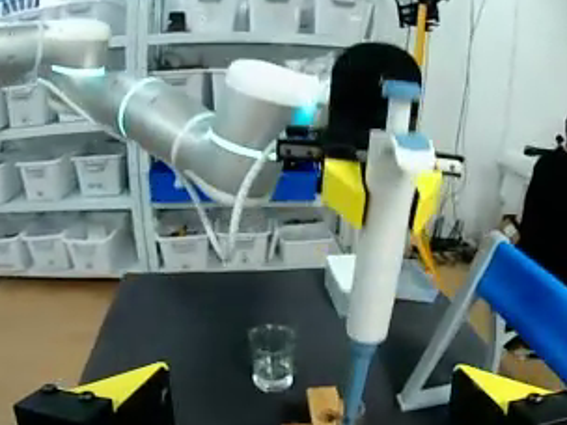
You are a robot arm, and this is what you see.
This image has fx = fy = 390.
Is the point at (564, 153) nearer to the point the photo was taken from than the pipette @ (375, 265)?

No.

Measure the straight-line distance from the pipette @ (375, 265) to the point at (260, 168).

~25.2cm.

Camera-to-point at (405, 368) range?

~56.9cm.

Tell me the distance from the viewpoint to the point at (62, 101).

~57.0cm.

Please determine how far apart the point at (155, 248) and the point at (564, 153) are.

~212.7cm.

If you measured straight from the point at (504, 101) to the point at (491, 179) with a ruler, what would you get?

~61.7cm.

